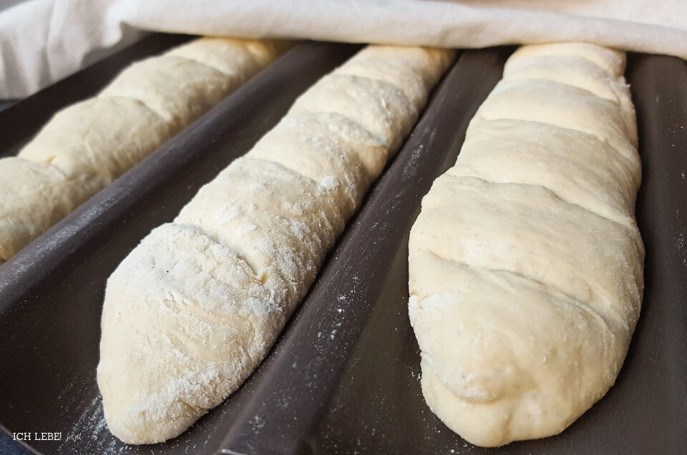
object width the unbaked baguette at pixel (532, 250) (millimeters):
82
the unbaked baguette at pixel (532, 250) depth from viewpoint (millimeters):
223
